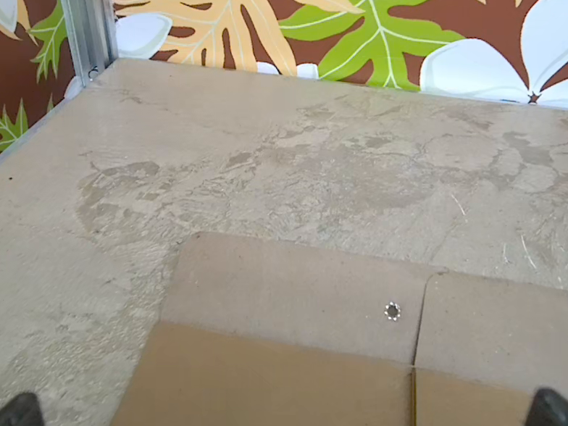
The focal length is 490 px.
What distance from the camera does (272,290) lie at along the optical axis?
0.272 m

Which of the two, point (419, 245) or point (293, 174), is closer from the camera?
point (419, 245)

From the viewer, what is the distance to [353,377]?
23.9cm

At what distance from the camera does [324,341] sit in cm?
25.3

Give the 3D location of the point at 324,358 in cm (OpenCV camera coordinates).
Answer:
(2.0, 6.4, 24.5)

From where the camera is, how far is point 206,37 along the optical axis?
1.714 feet

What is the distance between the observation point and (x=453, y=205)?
0.342m

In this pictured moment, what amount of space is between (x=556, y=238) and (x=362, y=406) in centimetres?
17.9

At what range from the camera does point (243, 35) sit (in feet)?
1.683

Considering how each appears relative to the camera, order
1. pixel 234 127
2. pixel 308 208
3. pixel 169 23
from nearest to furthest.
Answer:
pixel 308 208 → pixel 234 127 → pixel 169 23

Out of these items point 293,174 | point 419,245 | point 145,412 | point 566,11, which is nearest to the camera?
point 145,412

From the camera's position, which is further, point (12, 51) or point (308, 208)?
point (12, 51)

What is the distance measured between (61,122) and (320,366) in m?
0.298

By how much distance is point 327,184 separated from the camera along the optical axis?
35.5cm

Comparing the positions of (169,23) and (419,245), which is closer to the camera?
(419,245)

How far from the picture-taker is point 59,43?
498 millimetres

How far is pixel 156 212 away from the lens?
1.075 feet

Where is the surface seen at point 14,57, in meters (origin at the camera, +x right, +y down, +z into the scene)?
(-0.247, -0.135, 0.436)

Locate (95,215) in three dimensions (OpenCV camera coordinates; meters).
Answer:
(-0.123, 0.000, 0.325)

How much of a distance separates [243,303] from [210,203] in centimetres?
9.0

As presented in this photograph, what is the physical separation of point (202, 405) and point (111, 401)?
0.042m

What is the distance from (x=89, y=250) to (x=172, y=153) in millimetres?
105

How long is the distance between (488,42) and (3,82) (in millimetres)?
462
